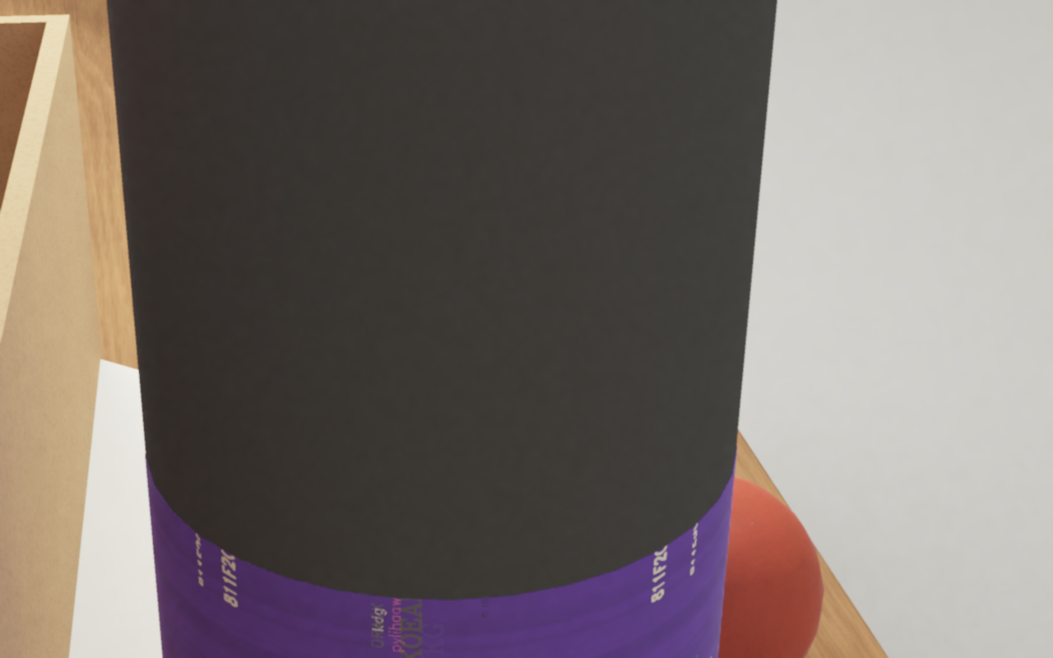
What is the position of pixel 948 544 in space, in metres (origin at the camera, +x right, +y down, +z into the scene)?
(0.409, 0.210, 1.758)

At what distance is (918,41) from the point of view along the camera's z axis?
3.112 m

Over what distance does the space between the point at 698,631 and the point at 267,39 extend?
4.38 inches

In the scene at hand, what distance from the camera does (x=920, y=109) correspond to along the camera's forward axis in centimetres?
281.8

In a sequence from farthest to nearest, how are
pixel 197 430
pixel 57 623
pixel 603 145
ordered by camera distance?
pixel 57 623, pixel 197 430, pixel 603 145

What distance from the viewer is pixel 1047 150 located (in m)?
2.678

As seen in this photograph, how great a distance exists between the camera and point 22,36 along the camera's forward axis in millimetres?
553

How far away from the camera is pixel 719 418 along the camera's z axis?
0.813 ft

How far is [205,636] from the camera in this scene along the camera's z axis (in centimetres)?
25.3

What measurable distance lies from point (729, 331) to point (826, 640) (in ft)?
0.860

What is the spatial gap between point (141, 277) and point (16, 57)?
343mm

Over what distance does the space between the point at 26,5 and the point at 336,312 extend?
2.590 ft

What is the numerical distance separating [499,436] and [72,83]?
373 millimetres

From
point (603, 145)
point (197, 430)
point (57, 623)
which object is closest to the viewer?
point (603, 145)

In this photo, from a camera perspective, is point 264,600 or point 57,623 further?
point 57,623

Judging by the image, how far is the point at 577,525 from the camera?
23.3 centimetres

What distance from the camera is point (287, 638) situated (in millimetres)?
242

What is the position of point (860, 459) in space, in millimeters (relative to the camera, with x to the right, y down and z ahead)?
(349, 136, 1894)

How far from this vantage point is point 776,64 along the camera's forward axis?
9.806ft

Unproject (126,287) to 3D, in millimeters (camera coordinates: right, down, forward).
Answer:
(-146, -15, 661)

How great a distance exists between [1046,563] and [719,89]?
160.8cm

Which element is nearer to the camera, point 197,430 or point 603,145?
point 603,145
